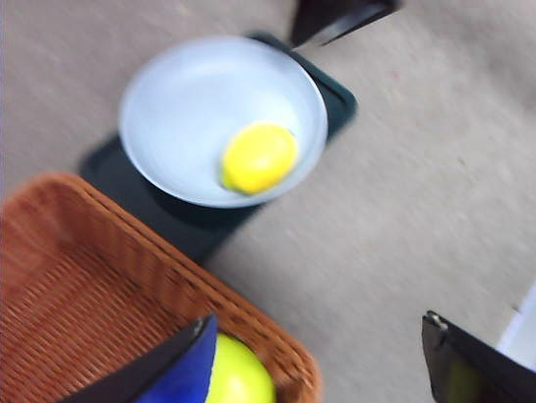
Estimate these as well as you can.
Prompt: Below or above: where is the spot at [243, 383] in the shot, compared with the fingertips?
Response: below

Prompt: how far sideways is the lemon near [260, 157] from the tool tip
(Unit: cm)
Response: 5.6 to the left

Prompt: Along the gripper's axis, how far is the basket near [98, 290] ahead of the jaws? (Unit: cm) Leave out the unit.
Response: 23.7

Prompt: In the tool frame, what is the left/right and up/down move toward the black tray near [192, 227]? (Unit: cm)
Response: 12.4 to the left / 7.0 down

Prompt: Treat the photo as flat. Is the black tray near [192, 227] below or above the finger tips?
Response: above

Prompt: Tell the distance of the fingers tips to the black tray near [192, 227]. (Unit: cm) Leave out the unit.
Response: 32.4

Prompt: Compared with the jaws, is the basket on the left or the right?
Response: left

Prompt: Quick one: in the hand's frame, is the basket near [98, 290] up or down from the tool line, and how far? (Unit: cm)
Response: 10.9 down

